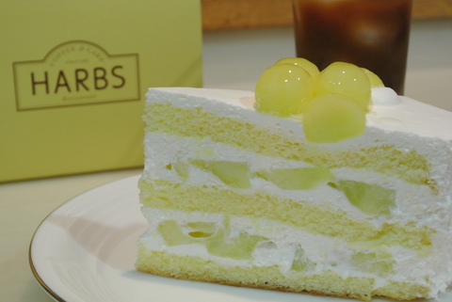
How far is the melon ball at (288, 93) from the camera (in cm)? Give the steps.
Edges: (254, 90), (314, 89)
Physical size: about 2.5 cm
Apparent size = sqrt((314 - 254)^2 + (90 - 89)^2) = 60 px
Focal length: about 850 px
Distance from the camera = focal length * physical size / apparent size = 850 * 2.5 / 60 = 35.4 cm
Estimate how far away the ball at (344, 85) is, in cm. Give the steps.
Edges: (317, 78), (370, 96)
Physical size: about 2.5 cm
Apparent size = sqrt((370 - 317)^2 + (96 - 78)^2) = 56 px
Distance from the camera = focal length * physical size / apparent size = 850 * 2.5 / 56 = 37.9 cm
